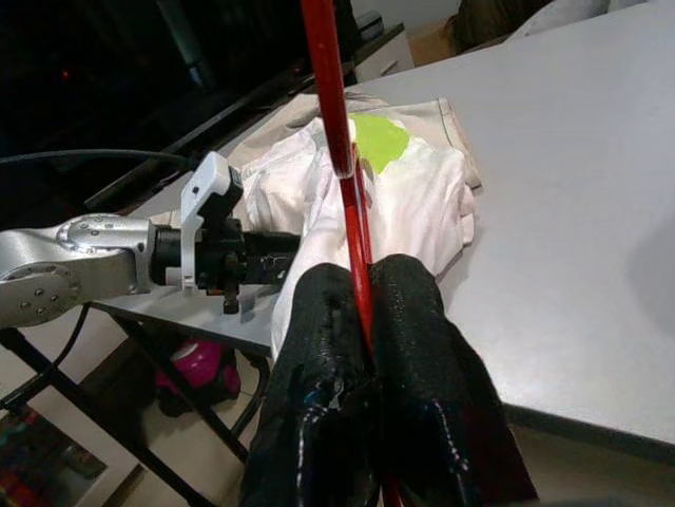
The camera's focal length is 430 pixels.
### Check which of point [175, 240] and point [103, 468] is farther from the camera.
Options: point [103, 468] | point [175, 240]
point [103, 468]

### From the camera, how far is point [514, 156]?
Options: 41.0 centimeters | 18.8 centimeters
41.0 centimeters

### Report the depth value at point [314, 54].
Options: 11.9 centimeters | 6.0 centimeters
6.0 centimeters

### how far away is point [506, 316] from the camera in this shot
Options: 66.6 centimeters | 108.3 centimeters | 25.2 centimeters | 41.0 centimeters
25.2 centimeters

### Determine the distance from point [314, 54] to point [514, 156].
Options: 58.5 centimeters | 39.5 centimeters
39.5 centimeters

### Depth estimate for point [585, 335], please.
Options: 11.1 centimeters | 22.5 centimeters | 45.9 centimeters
22.5 centimeters

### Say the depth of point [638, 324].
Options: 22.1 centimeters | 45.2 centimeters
22.1 centimeters

